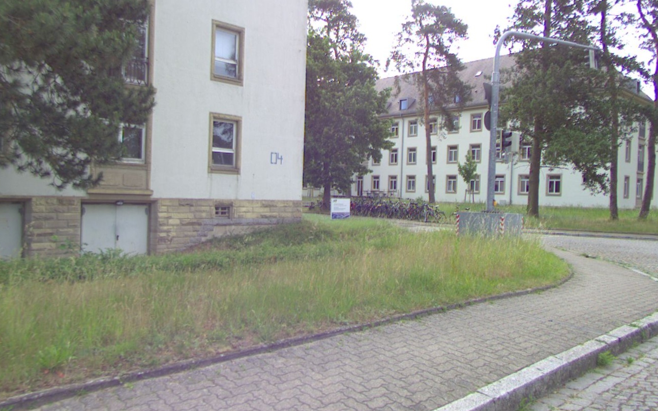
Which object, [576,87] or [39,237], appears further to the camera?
[576,87]

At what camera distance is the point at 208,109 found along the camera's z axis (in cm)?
1886

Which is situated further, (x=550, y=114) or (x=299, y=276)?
(x=550, y=114)

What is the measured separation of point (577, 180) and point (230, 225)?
44.0 meters

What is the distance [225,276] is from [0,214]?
37.1ft

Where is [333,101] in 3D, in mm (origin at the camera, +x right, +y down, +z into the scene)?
(242, -6640, 33796)

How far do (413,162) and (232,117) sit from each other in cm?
4949

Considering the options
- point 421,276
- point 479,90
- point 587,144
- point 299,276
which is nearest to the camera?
point 299,276

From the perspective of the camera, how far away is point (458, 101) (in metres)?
51.3

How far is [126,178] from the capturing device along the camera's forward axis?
16.6m

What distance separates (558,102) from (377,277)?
24623 mm

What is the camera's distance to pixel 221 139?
22951 mm

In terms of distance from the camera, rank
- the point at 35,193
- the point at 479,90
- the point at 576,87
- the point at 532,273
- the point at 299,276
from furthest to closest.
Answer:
the point at 479,90, the point at 576,87, the point at 35,193, the point at 532,273, the point at 299,276

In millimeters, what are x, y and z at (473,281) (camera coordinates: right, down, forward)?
(2009, 1029, 7373)

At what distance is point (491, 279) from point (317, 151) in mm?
26284

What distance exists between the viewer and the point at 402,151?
223 feet

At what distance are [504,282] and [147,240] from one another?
13633mm

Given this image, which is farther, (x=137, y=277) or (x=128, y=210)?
(x=128, y=210)

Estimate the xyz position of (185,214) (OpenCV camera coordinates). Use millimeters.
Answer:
(-5348, 304, 18342)

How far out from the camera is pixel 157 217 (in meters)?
17.6

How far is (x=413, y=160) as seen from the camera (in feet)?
219

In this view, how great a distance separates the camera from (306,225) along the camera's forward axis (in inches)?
802

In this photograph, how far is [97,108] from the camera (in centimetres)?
1015
